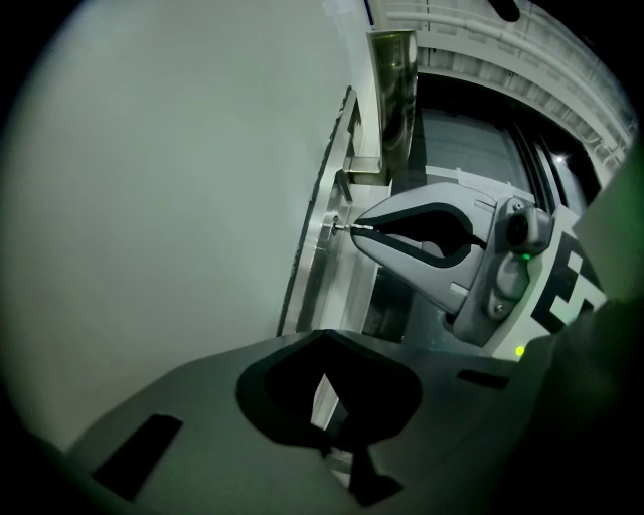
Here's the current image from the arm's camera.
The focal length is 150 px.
how far away is the surface at (420,205) from the camera in this shot -> About 0.105 m.
How far does the camera sit from the surface at (363,269)? -> Depth: 0.217 m.
Quick one: depth of the lock plate located at (324,242)? -> The camera is 0.136 m from the lock plate located at (324,242).
Please determine how far apart the surface at (303,290) and the lock plate located at (324,242) are. -> My estimate is 0.046 m.
For this image, determine the depth of the surface at (454,280). -> The camera is 0.084 m from the surface at (454,280).
What is the depth value of the surface at (440,178)? -> I'd say 0.533 m.
Determine whether the surface at (220,245) is positioned farther from the camera than the surface at (303,290). Reply YES or NO. -> NO
Depth of the surface at (300,202) from the viewer? -> 0.112 m or so.
